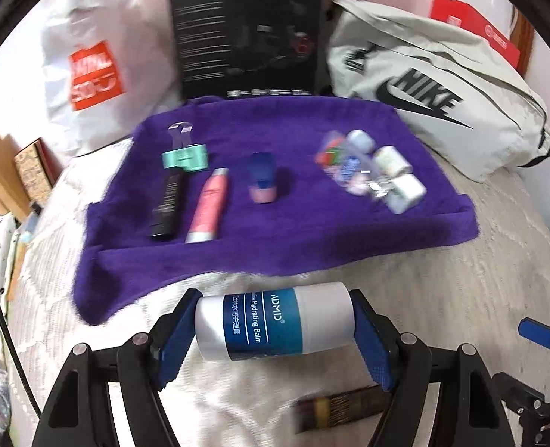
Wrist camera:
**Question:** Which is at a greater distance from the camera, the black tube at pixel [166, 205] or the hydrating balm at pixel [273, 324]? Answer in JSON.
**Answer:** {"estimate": "black tube"}

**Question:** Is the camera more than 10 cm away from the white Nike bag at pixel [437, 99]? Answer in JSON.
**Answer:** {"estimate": true}

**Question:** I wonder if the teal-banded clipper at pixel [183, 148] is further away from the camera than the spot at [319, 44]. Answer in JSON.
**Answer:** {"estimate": false}

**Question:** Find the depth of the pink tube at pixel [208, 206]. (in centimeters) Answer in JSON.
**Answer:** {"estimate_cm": 18}

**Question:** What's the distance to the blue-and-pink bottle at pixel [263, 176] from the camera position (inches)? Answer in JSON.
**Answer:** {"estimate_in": 7}

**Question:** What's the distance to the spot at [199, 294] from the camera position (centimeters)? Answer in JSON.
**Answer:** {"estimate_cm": 11}

